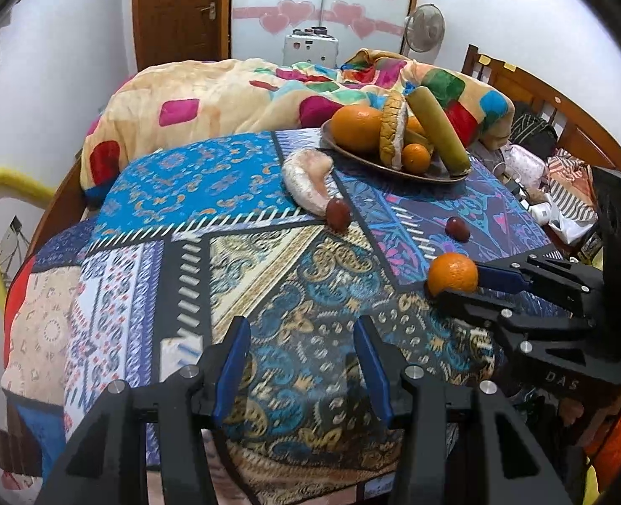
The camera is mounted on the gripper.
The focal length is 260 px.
The actual distance between the spot at pixel (230, 150) and the spot at pixel (327, 166) is close to 12.3 centimeters.
The distance between the camera and the spot at pixel (230, 150) comes out to 28.6 centimeters.
From the look of it, the spot at pixel (389, 221) is 21.8 centimeters from the camera.
